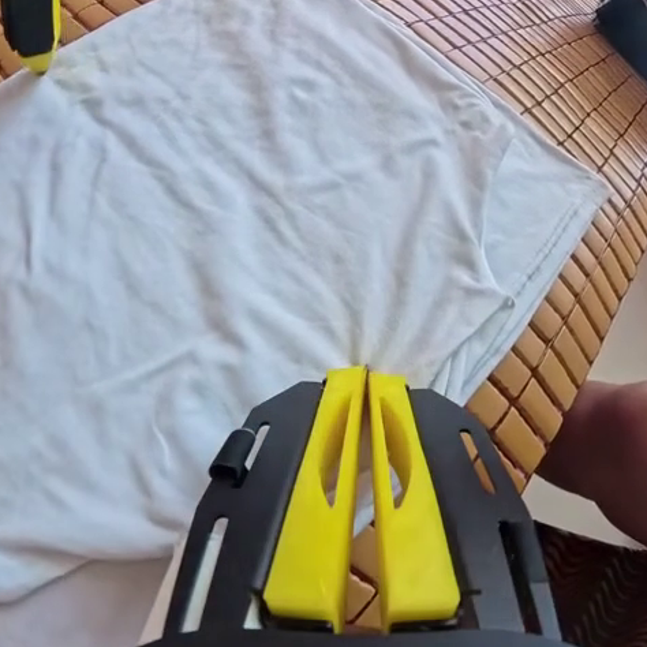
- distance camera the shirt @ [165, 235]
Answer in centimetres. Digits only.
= 16.6
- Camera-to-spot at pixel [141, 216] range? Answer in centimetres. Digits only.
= 16.6
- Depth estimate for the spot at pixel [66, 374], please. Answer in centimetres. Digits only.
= 14.2
